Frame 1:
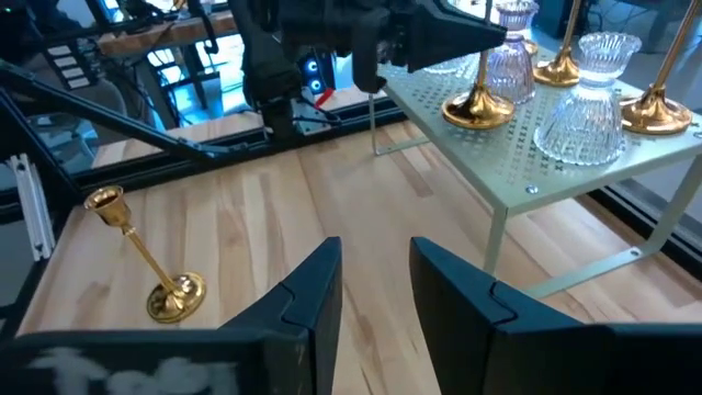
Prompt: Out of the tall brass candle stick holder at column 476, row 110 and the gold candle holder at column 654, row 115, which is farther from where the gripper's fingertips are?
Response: The gold candle holder

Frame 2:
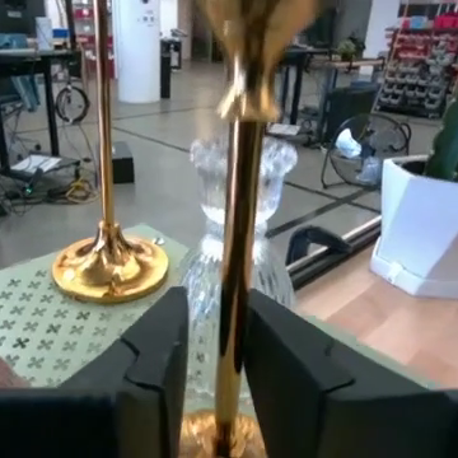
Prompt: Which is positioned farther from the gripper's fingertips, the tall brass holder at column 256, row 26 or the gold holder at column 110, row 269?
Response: The gold holder

